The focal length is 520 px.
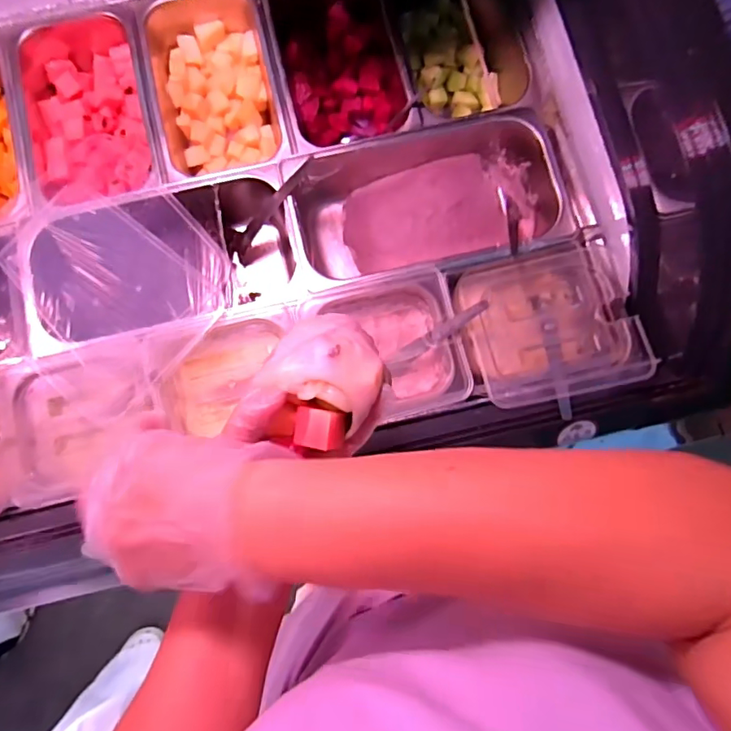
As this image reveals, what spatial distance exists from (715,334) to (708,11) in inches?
12.13

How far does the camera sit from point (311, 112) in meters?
0.675

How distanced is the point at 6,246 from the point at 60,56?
11.42 inches

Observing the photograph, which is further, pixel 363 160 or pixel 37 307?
pixel 363 160

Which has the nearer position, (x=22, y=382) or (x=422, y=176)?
(x=22, y=382)

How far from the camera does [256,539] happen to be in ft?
0.846

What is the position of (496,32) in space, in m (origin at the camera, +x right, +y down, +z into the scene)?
(0.179, -0.462, 0.702)

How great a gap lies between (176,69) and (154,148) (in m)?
0.152

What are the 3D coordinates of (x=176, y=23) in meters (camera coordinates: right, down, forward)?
(-0.254, -0.458, 0.652)

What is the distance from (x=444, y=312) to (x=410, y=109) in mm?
256

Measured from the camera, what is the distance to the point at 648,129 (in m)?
0.598

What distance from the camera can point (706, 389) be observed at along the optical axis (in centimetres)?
58.0

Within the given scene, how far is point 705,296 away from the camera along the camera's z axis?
1.744 feet

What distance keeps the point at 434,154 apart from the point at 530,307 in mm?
230

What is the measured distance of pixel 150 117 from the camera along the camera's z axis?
1.996 ft

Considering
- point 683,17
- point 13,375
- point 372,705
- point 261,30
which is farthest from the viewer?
point 261,30

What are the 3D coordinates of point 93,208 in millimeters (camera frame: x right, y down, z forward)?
(-326, -188, 590)

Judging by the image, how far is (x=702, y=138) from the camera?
49.0cm

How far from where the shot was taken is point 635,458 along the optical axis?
24.5 cm

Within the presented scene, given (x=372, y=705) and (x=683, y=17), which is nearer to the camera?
(x=372, y=705)

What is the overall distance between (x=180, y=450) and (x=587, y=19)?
613 mm

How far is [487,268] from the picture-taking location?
604mm

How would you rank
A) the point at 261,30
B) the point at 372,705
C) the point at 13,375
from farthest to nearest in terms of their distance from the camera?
the point at 261,30 > the point at 13,375 > the point at 372,705
